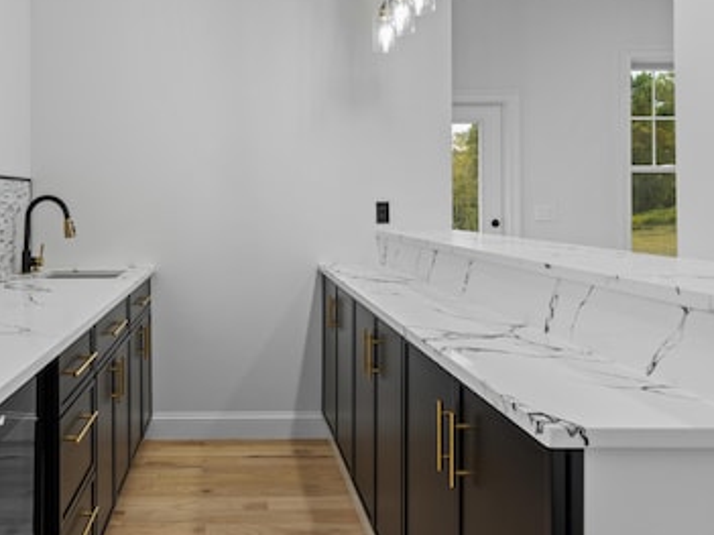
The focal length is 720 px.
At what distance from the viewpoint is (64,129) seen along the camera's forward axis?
10.7ft

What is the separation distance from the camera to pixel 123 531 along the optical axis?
8.17ft

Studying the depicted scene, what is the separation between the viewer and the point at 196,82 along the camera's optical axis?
3.36 m

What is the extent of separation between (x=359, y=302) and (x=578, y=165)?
3530mm

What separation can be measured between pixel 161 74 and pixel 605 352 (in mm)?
2518

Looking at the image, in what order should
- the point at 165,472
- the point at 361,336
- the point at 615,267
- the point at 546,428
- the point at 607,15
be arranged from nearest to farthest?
the point at 546,428 → the point at 615,267 → the point at 361,336 → the point at 165,472 → the point at 607,15

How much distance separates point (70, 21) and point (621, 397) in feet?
9.85

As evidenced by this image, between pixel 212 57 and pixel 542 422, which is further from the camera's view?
pixel 212 57

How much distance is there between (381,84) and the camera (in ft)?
11.5

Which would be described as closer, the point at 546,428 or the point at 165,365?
the point at 546,428

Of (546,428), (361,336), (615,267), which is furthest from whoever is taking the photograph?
(361,336)

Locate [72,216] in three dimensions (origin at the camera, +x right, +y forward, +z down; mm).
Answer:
(-1365, 3307, -239)

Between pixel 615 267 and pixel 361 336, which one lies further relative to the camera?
pixel 361 336

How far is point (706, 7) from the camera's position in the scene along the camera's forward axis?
3.87m

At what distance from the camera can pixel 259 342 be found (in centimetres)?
353

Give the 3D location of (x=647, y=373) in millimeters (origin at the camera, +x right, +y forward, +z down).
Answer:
(510, 1418, 184)

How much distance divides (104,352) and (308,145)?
166cm

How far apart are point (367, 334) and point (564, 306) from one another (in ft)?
2.63

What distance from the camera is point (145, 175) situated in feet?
11.0

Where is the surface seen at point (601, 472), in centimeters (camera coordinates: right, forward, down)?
(33, 111, 28)

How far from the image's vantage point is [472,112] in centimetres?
552

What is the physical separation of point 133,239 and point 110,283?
828 mm

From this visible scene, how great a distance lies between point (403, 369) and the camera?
1.93 meters
